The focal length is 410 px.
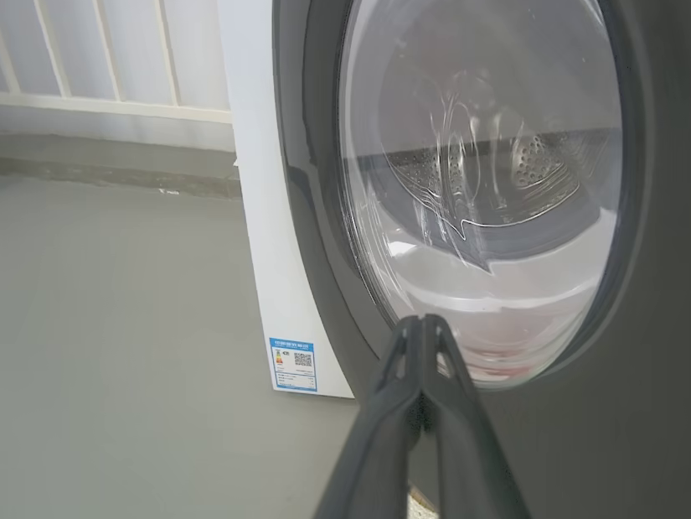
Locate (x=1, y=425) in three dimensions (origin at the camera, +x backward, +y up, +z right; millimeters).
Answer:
(-629, -235, -484)

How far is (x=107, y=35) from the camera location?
1.17 metres

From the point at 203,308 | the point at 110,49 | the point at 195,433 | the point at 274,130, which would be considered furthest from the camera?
the point at 110,49

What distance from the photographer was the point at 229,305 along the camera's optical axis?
87.1 centimetres

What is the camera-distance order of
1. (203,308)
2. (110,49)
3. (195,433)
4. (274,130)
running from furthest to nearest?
(110,49) > (203,308) > (195,433) > (274,130)

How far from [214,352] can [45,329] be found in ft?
0.98

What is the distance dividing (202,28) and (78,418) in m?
0.93

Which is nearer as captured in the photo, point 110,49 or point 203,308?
point 203,308

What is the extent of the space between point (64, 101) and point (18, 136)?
0.29 meters

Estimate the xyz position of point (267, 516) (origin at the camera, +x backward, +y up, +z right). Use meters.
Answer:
(-0.520, -0.331, -0.100)

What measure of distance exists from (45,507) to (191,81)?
3.327ft

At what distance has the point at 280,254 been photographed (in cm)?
53.5

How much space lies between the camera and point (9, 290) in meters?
0.89

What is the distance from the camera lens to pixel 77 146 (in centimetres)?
142.0

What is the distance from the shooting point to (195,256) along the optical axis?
1.02 meters

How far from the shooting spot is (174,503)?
1.764 ft

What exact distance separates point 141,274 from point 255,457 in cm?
52.5

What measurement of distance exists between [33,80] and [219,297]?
0.94 m

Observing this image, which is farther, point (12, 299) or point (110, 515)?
point (12, 299)

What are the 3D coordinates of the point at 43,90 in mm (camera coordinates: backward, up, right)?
(-1310, 476, -845)

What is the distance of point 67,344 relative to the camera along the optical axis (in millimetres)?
769

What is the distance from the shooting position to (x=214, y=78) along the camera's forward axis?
1.17 m
